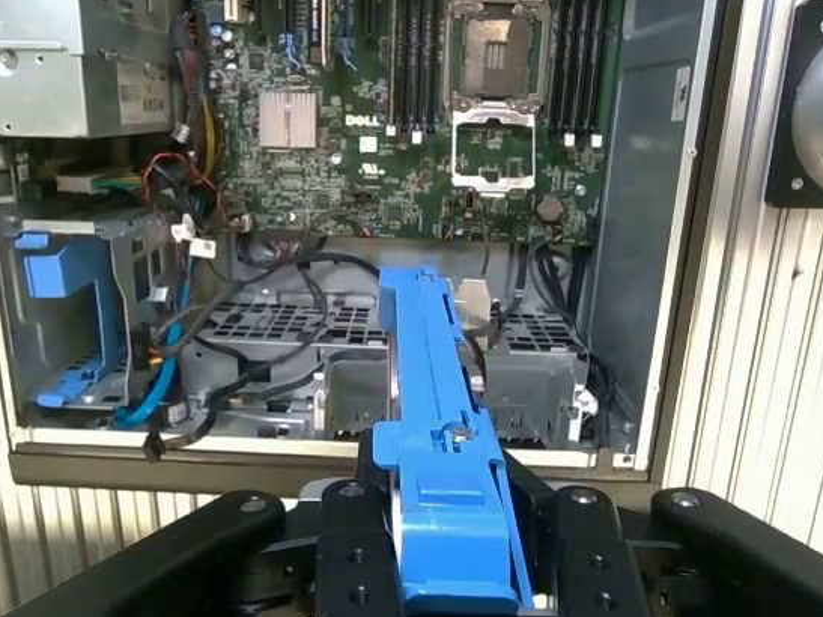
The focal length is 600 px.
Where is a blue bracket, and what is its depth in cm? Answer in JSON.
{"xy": [464, 562], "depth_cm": 9.8}
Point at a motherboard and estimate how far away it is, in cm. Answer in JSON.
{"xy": [414, 54], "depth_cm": 45.3}
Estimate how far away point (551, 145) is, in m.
0.468
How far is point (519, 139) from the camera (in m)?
0.467
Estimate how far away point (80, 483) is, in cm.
39.3
